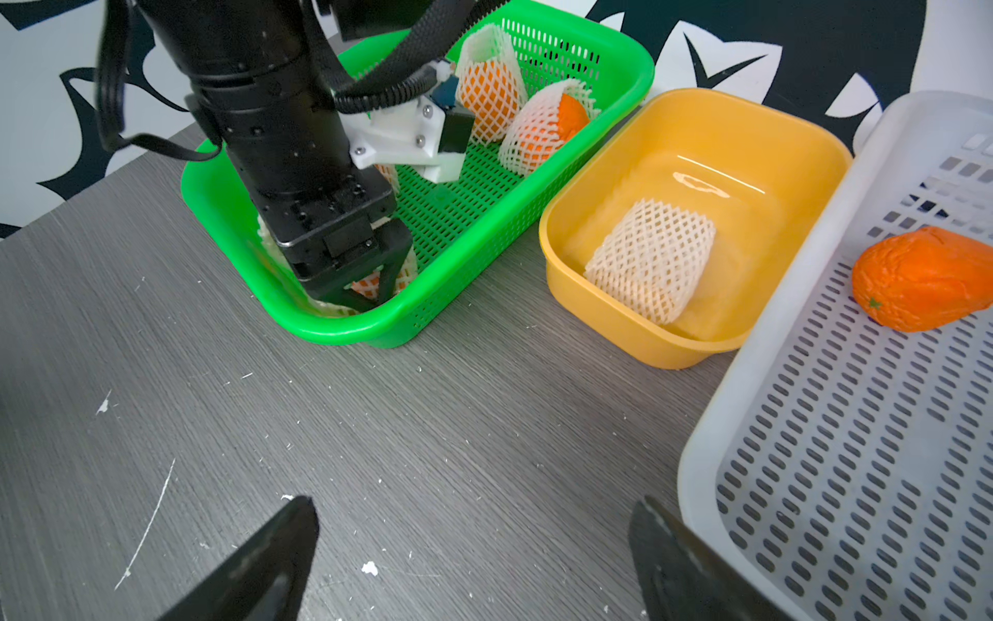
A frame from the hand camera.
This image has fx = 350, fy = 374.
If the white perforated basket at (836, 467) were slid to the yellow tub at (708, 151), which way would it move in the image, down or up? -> Up.
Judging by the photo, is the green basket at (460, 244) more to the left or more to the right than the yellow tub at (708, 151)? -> Left.
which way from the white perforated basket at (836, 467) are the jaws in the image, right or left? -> Left.
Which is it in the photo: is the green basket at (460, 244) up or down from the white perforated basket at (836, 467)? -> Up.
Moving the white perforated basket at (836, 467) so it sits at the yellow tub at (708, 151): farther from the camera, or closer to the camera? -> Farther.
